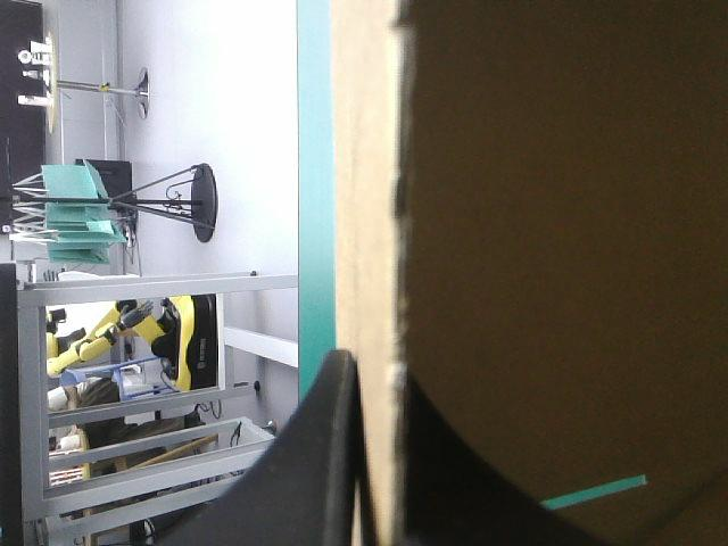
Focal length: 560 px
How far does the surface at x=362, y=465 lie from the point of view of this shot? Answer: It's roughly 94 mm from the lens.
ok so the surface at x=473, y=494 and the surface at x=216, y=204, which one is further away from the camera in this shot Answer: The surface at x=216, y=204 is farther.
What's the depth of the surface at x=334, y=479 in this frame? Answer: 72 mm, roughly.
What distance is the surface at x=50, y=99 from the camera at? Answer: 4121 mm from the camera.
